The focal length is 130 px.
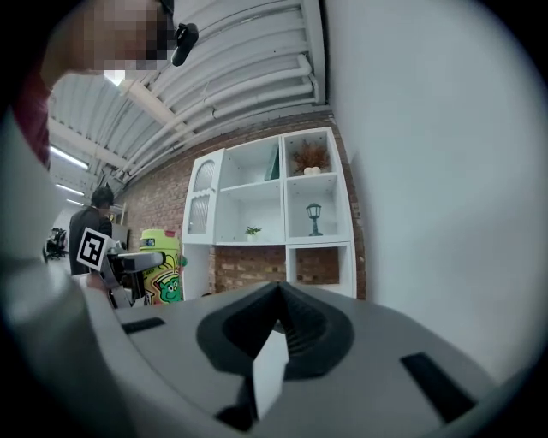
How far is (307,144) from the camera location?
2.330ft

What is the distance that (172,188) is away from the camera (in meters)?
1.43

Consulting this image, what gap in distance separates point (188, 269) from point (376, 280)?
1186mm

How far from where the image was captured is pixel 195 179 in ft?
2.77

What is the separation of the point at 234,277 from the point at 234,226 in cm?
42.7

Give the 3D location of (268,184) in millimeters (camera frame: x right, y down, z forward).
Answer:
(-46, -183, 691)

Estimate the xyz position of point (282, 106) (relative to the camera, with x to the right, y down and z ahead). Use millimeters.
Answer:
(52, -1104, 1049)

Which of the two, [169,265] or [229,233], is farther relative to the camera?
[229,233]

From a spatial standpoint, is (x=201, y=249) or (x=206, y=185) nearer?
(x=206, y=185)

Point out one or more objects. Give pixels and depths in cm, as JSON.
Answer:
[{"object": "cup", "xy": [163, 265], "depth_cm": 18.2}]

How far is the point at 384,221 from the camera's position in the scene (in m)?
0.53

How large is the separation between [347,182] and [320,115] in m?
0.81

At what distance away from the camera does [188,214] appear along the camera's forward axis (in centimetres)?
78.3

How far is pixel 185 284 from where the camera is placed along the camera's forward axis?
28.01 inches

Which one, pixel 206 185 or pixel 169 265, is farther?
pixel 206 185

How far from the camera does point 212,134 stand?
1.40m

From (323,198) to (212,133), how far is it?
5.170 feet

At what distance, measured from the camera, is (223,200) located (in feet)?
2.61
